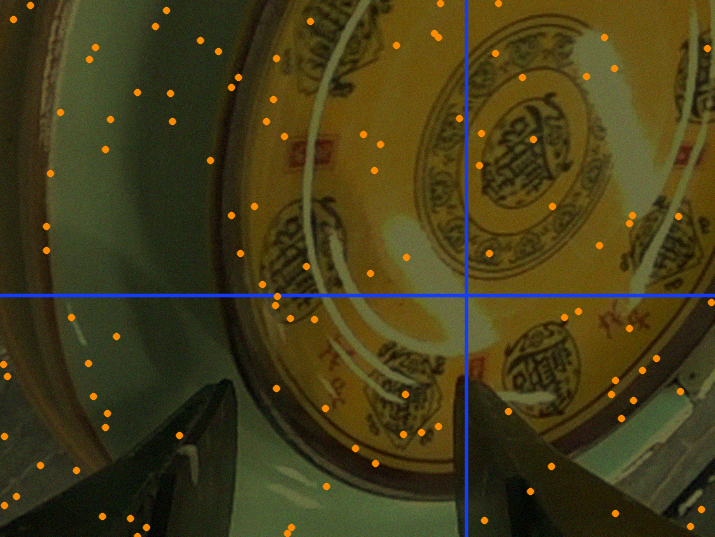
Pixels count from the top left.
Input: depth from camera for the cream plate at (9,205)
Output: 0.121 metres
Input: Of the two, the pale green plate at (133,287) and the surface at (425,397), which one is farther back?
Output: the surface at (425,397)
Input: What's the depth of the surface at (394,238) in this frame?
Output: 0.165 metres
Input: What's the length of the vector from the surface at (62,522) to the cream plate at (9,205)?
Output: 0.053 metres
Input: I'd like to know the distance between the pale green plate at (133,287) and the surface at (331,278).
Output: 0.039 metres
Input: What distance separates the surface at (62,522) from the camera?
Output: 0.085 metres
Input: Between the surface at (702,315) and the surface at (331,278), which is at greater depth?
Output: the surface at (702,315)
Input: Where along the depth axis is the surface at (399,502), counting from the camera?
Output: 0.179 metres
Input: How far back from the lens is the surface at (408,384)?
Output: 0.180 metres
